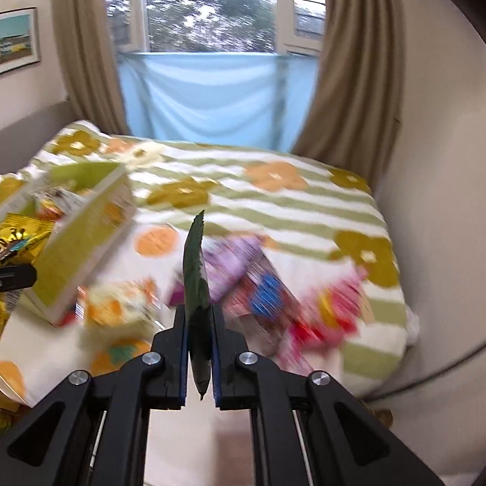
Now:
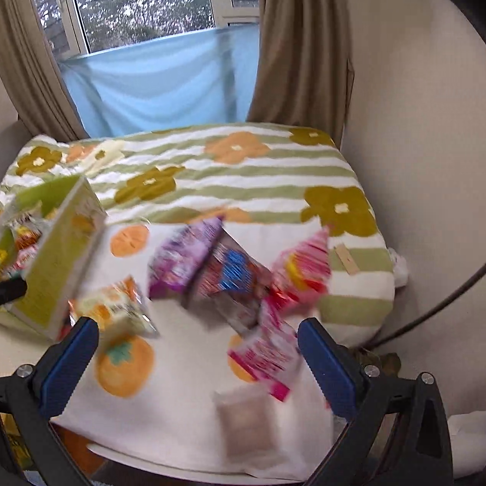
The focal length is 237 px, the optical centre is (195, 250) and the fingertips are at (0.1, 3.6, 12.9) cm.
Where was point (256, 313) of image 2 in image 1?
[277, 342]
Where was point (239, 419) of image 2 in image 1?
[238, 450]
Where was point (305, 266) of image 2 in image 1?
[337, 304]
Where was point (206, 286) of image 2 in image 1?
[235, 304]
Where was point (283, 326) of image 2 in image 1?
[302, 361]
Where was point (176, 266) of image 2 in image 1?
[207, 278]
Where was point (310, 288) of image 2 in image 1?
[339, 327]
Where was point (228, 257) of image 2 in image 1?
[264, 279]
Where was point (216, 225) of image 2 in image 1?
[255, 245]
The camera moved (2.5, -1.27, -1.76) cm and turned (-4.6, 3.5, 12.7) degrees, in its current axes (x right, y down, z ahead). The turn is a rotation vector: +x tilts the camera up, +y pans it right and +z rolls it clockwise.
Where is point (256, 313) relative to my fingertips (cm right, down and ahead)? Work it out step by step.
Match in image 1: (277, 342)
Lens distortion: too large to triangulate
Estimated depth: about 27.7 cm
Right of the camera: about 7.5 cm
Down from the camera: about 7.8 cm
Offset = (right, down, depth) - fingertips = (7.5, 7.8, 27.7) - (0.1, 3.6, 12.9) = (7.4, 4.2, 14.8) cm
Between the fingers? no
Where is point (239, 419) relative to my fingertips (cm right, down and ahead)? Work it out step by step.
Match in image 1: (238, 450)
Lens distortion: too large to triangulate
Estimated depth: about 20.8 cm
Right of the camera: about 4.9 cm
Down from the camera: about 18.7 cm
Offset = (right, down, depth) - fingertips = (4.9, 18.7, 20.8) - (0.1, 3.6, 12.9) = (4.8, 15.1, 7.9) cm
Between the fingers? no
